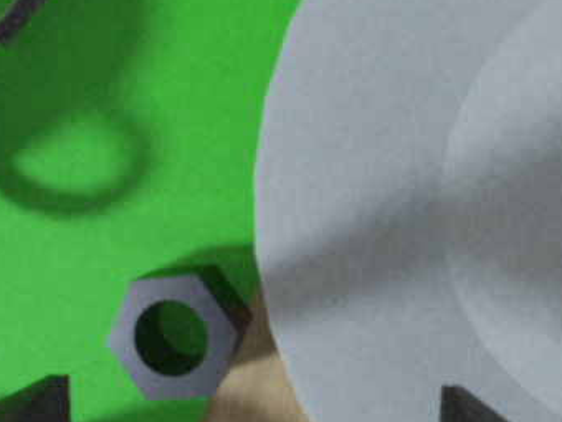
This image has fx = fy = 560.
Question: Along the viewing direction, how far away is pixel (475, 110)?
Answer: Around 17 cm.

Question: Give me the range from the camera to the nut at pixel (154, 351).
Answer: Close to 19 cm.

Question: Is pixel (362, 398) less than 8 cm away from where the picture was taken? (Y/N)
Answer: N

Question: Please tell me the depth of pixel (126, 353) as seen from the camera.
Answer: 18 cm from the camera.

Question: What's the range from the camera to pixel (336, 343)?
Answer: 17 cm or so.

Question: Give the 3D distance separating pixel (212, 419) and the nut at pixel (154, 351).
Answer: roughly 3 cm

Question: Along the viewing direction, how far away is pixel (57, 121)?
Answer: Looks like 20 cm.

